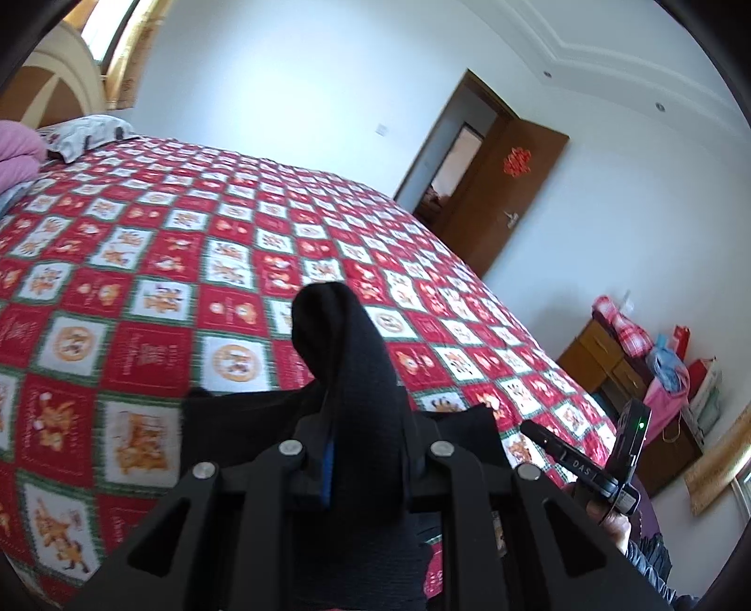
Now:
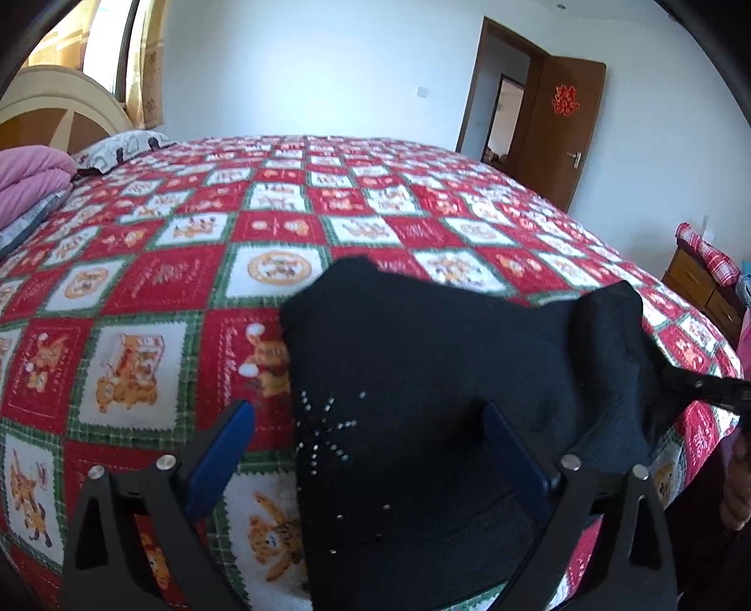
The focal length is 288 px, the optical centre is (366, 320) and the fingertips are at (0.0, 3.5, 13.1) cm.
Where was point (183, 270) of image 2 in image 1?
[162, 353]
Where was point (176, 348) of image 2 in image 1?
[174, 430]
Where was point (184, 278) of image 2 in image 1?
[165, 364]
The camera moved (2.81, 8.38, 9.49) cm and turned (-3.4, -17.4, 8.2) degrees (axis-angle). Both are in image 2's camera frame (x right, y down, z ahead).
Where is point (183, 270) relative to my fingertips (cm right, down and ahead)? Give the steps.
Same point in image 1: (162, 353)
Lens distortion: too large to triangulate
Estimated depth: about 19.9 cm
Right of the camera: about -15.1 cm
Down from the camera: about -4.2 cm
Offset = (right, down, depth) - fingertips = (-15.1, -4.2, 19.9) - (0.0, 3.5, 13.1) = (-15.1, -7.7, 6.8) cm
Between the fingers? no
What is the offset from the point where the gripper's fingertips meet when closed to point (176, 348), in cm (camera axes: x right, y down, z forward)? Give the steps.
Same point in image 1: (174, 430)
Lens distortion: too large to triangulate
Estimated depth: about 14.5 cm
Right of the camera: about -11.4 cm
Down from the camera: about 1.7 cm
Offset = (right, down, depth) - fingertips = (-11.4, 1.7, 14.5) - (0.0, 3.5, 13.1) = (-11.4, -1.8, 1.4) cm
Between the fingers? no
